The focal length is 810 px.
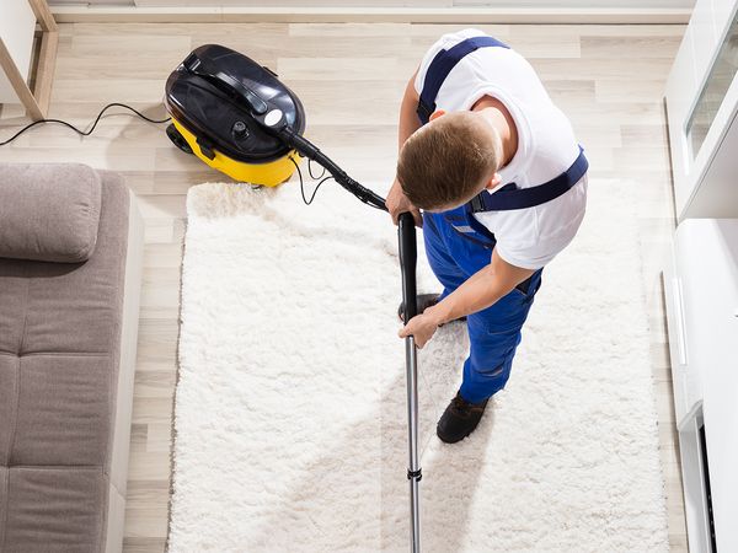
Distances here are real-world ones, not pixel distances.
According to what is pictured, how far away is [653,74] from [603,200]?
563mm

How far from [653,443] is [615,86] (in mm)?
1274

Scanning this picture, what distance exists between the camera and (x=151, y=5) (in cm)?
299

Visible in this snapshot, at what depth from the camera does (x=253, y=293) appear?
2.70 m

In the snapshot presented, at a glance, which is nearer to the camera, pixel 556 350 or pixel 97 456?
pixel 97 456

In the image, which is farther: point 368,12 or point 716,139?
point 368,12

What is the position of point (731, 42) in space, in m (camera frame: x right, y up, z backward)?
(1.05, 0.68, -2.37)

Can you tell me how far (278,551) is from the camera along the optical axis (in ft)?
8.05

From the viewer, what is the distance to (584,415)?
2.58 metres

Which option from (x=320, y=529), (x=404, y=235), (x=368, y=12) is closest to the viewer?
(x=404, y=235)

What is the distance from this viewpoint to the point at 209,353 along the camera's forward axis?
264 cm

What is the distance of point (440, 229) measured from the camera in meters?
1.92

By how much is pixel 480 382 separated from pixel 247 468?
2.57 feet

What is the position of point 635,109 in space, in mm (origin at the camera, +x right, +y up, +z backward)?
(957, 599, -2928)

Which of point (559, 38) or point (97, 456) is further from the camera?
point (559, 38)

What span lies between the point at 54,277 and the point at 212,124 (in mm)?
659

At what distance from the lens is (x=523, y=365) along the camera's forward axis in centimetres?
262

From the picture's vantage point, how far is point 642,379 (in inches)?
103

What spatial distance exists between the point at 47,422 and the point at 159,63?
141 centimetres

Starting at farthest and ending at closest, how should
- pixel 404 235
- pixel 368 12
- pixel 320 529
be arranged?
pixel 368 12
pixel 320 529
pixel 404 235

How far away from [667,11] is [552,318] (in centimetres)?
126

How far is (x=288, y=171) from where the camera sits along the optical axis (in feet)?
9.02

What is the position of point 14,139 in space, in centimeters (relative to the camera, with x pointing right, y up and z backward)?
(-126, 49, -288)
